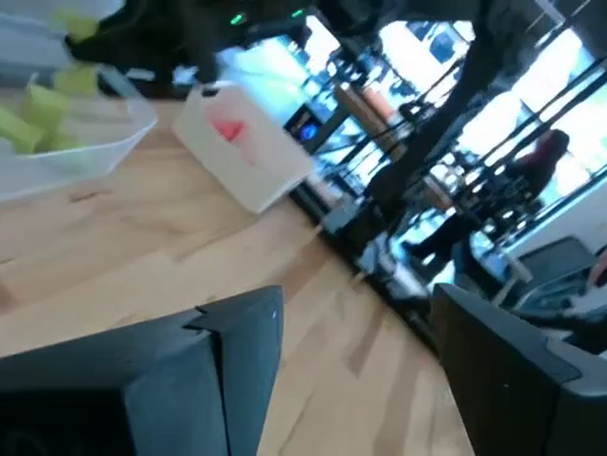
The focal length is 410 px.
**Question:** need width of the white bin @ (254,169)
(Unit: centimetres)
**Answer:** 18.4 centimetres.

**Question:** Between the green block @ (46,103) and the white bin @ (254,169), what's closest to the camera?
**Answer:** The green block.

